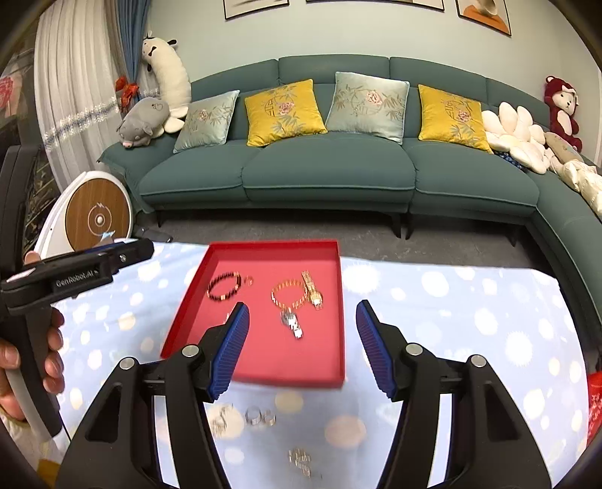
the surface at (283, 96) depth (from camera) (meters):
1.100
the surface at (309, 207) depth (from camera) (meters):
0.981
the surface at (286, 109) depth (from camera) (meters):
1.088
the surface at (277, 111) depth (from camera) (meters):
1.093
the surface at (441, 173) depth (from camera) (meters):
0.756
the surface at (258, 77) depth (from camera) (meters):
1.222
